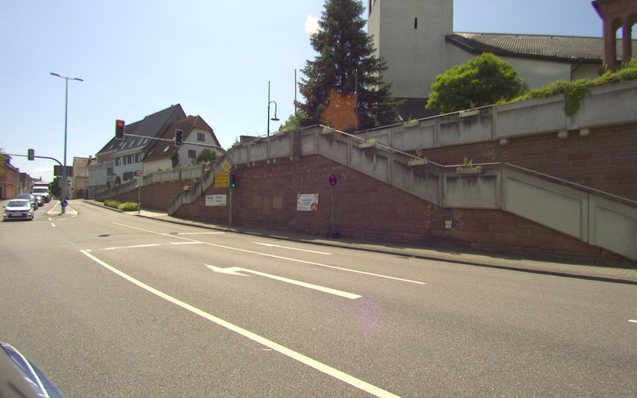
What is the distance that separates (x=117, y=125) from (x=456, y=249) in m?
17.7

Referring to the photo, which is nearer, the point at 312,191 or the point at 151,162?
the point at 312,191

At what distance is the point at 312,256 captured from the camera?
1148 centimetres

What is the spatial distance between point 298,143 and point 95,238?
1044 centimetres

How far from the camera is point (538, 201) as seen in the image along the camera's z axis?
34.0ft

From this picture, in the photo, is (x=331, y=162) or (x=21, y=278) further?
(x=331, y=162)

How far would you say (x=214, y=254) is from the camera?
10.7m

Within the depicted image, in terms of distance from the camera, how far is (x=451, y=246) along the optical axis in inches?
491

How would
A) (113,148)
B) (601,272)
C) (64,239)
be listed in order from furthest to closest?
1. (113,148)
2. (64,239)
3. (601,272)

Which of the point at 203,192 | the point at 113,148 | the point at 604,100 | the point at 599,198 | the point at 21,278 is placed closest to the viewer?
the point at 21,278

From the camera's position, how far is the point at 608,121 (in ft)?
36.5

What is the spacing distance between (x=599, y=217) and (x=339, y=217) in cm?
958

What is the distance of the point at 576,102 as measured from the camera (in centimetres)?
1175

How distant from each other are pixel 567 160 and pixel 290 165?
12387 mm

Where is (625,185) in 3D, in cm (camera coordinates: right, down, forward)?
(960, -41, 1117)

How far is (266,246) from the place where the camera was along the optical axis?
554 inches

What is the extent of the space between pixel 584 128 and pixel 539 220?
390 cm

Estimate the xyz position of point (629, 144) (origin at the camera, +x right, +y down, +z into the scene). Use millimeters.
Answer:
(9659, -1645, 11095)

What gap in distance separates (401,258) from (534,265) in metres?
3.63

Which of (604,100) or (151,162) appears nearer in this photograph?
(604,100)

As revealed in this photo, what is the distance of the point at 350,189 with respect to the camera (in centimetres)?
1609

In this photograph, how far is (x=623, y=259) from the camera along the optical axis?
9109 millimetres

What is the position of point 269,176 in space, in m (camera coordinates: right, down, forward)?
(-2.94, -1.29, 21.00)
